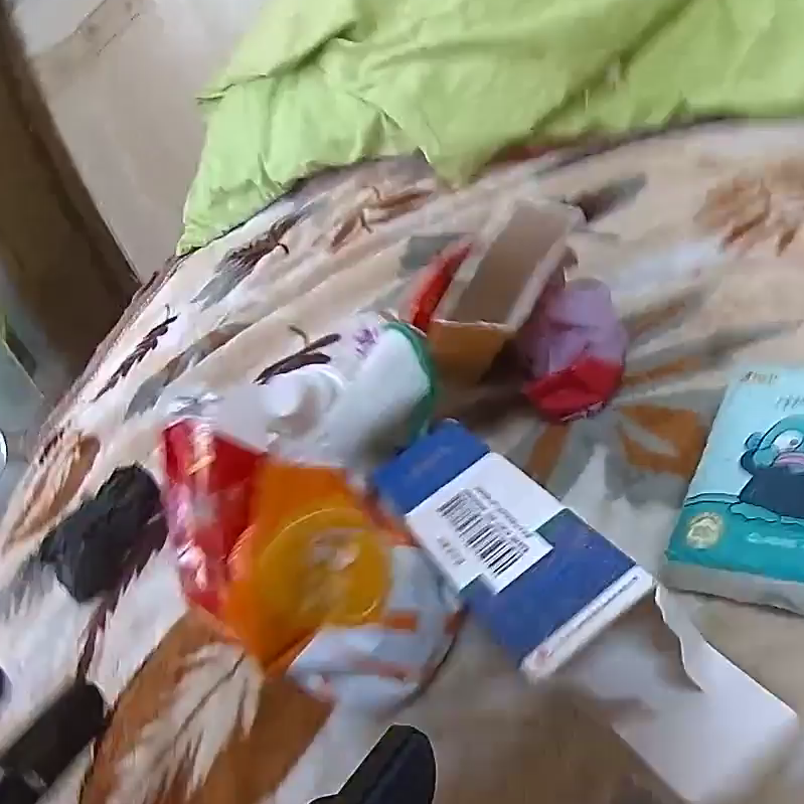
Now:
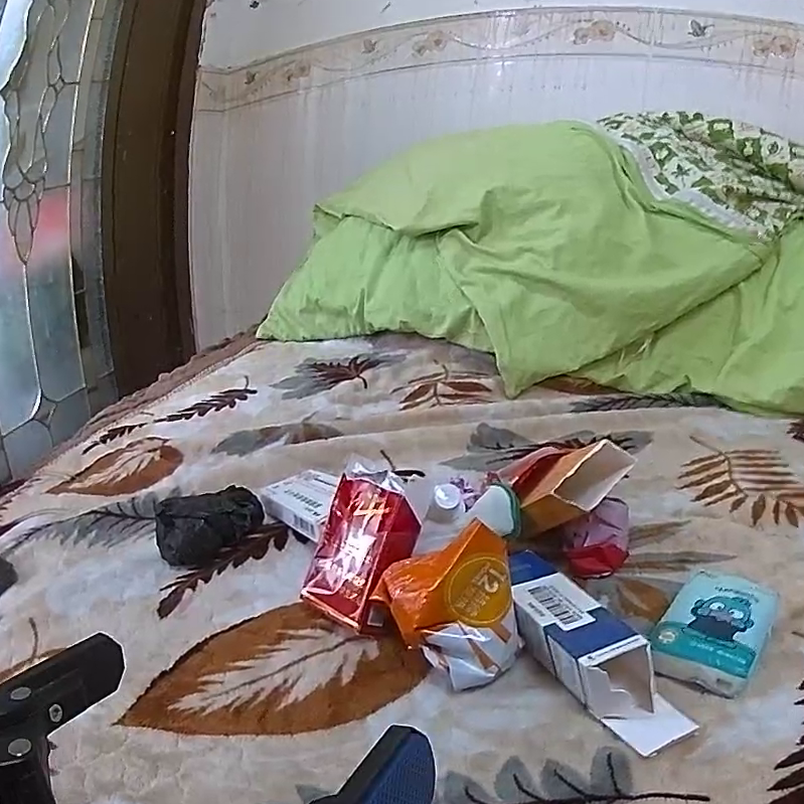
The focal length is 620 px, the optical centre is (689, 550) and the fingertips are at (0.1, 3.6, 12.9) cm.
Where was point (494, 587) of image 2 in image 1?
[346, 557]
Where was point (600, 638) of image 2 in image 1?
[560, 596]
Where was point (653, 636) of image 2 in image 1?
[678, 535]
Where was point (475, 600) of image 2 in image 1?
[328, 588]
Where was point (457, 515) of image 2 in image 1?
[319, 413]
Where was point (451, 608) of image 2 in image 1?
[298, 613]
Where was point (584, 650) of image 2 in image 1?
[530, 639]
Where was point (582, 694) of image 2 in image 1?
[573, 680]
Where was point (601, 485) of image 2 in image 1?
[529, 284]
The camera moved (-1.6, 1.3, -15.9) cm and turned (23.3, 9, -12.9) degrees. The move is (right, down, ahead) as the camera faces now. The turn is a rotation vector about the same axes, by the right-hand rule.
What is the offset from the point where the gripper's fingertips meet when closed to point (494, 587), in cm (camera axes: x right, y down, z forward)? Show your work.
In image 1: (346, 557)
Lens distortion: significant, but it mostly cancels in the depth
With the camera's turn undone = (346, 557) rotated by (-23.3, -9, 12.9) degrees = (152, 731)
Shift in x = 152 - 494 = -342 px
Pixels from centre = 152 - 689 = -537 px
Depth = (focal length · move right - pixels from centre · move ahead) / shift = (620 · (-1.6) - (-537) · (-15.9)) / (-342) = (-992 - 8538.3) / (-342) = -9530.3 / (-342) = 27.9 cm
Right of the camera ≈ -9.1 cm
Down from the camera ≈ 1.7 cm
From the fingertips = (right, down, depth) - fingertips = (-9.1, 1.7, 27.9) - (0.1, 3.6, 12.9) = (-9.2, -1.9, 15.0) cm
Between the fingers? no
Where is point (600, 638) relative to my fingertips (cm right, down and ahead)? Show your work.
In image 1: (560, 596)
Lens distortion: small
With the camera's turn undone = (560, 596) rotated by (-23.3, -9, 12.9) degrees = (392, 832)
Shift in x = 392 - 600 = -208 px
Pixels from centre = 392 - 689 = -297 px
Depth = (focal length · move right - pixels from centre · move ahead) / shift = (620 · (-1.6) - (-297) · (-15.9)) / (-208) = (-992 - 4722.3) / (-208) = -5714.3 / (-208) = 27.5 cm
Right of the camera = (x - centre x) · depth / focal length = (600 - 689) · 27.5 / 620 = -3.9 cm
Down from the camera = (y - centre y) · depth / focal length = (638 - 550) · 27.5 / 620 = 3.9 cm
From the fingertips = (right, down, depth) - fingertips = (-3.9, 3.9, 27.5) - (0.1, 3.6, 12.9) = (-4.0, 0.3, 14.6) cm
Between the fingers? no
